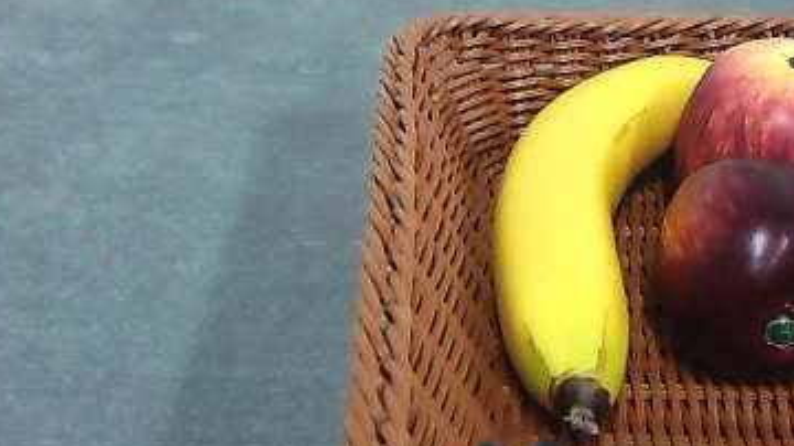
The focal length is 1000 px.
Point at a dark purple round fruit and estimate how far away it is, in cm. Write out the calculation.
Location: (770, 272)
Opposite edges: (769, 162), (769, 376)
Apparent size = 376 − 162 = 214 px
True size ≈ 6.1 cm
Distance from the camera = focal length × true size ÷ apparent size = 1000 × 6.1 ÷ 214 = 28.5 cm
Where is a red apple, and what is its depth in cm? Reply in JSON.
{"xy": [775, 98], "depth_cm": 32.0}
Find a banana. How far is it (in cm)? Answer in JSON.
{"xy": [598, 135], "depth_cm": 33.8}
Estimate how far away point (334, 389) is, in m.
0.298
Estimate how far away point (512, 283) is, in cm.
27.9
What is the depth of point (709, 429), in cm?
28.1
